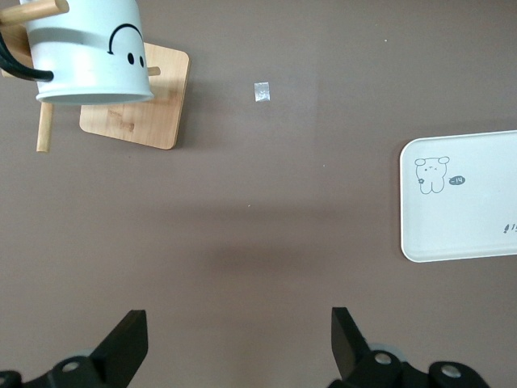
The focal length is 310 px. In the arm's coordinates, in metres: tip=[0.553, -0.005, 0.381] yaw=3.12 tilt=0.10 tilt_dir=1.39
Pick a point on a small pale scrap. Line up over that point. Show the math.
Small pale scrap: pixel (262, 86)
Where the gripper would land: (258, 193)
Offset right in the image ≈ 0.010 m
Offset up in the image ≈ 0.176 m
Image right, in the arm's axes = (cos(yaw), sin(yaw)) = (cos(3.12), sin(3.12)) = (-1.000, 0.022)
Image up, in the arm's axes = (-sin(yaw), cos(yaw)) = (-0.022, -1.000)
Move = offset right × image right + offset up × image up = 0.010 × (-1.000, 0.022) + 0.176 × (-0.022, -1.000) = (-0.014, -0.176) m
Target = tip + move = (0.553, -0.005) + (-0.014, -0.176) = (0.539, -0.181) m
Distance to move = √((-0.014)² + (-0.176)²) = 0.177 m
Lined up already (within 0.02 m)? 0.177 ≥ 0.02, so no
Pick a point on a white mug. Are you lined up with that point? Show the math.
White mug: pixel (86, 48)
Where the gripper would land: (258, 193)
Offset right in the image ≈ -0.120 m
Offset up in the image ≈ 0.160 m
Image right, in the arm's axes = (cos(yaw), sin(yaw)) = (cos(3.12), sin(3.12)) = (-1.000, 0.022)
Image up, in the arm's axes = (-sin(yaw), cos(yaw)) = (-0.022, -1.000)
Move = offset right × image right + offset up × image up = -0.120 × (-1.000, 0.022) + 0.160 × (-0.022, -1.000) = (0.116, -0.163) m
Target = tip + move = (0.553, -0.005) + (0.116, -0.163) = (0.669, -0.168) m
Distance to move = √(0.116² + (-0.163)²) = 0.200 m
Lined up (within 0.02 m)? 0.200 ≥ 0.02, so no
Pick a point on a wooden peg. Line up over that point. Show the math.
Wooden peg: pixel (47, 108)
Where the gripper would land: (258, 193)
Offset right in the image ≈ -0.188 m
Offset up in the image ≈ 0.123 m
Image right, in the arm's axes = (cos(yaw), sin(yaw)) = (cos(3.12), sin(3.12)) = (-1.000, 0.022)
Image up, in the arm's axes = (-sin(yaw), cos(yaw)) = (-0.022, -1.000)
Move = offset right × image right + offset up × image up = -0.188 × (-1.000, 0.022) + 0.123 × (-0.022, -1.000) = (0.185, -0.127) m
Target = tip + move = (0.553, -0.005) + (0.185, -0.127) = (0.738, -0.132) m
Distance to move = √(0.185² + (-0.127)²) = 0.224 m
Lined up already (within 0.02 m)? 0.224 ≥ 0.02, so no
